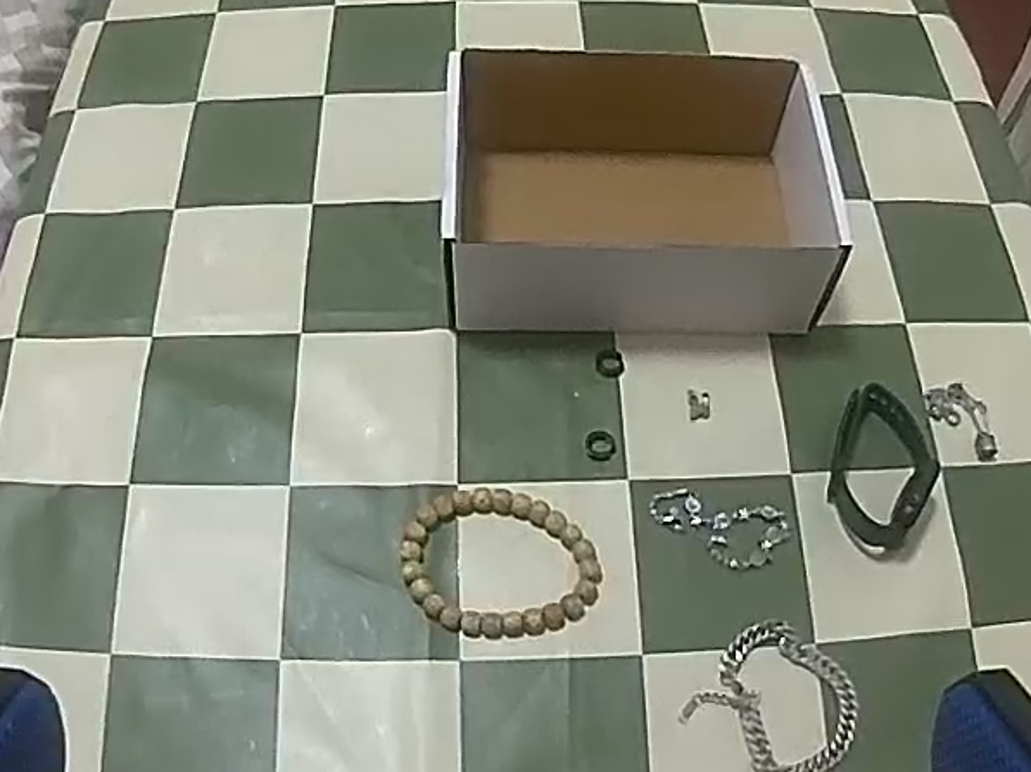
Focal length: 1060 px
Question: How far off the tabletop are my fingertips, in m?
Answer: 0.300 m

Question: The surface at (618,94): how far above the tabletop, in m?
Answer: 0.044 m

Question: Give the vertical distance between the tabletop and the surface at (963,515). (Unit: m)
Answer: 0.000 m

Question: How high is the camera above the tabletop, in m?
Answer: 0.430 m

